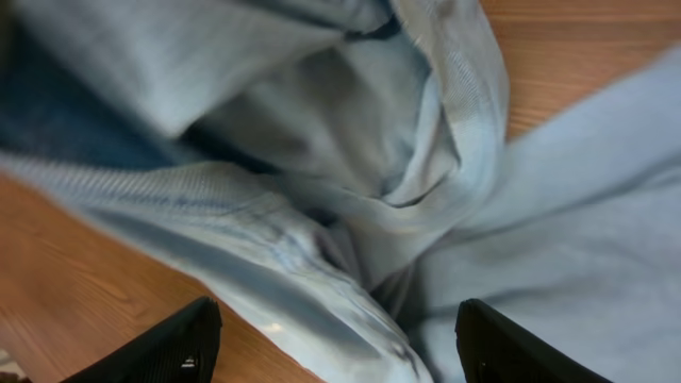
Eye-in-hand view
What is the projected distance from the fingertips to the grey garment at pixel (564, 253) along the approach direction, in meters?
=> About 0.120 meters along the axis.
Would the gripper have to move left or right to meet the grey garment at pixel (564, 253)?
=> Right!
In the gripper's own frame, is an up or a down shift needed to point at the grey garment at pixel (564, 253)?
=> Shift down.
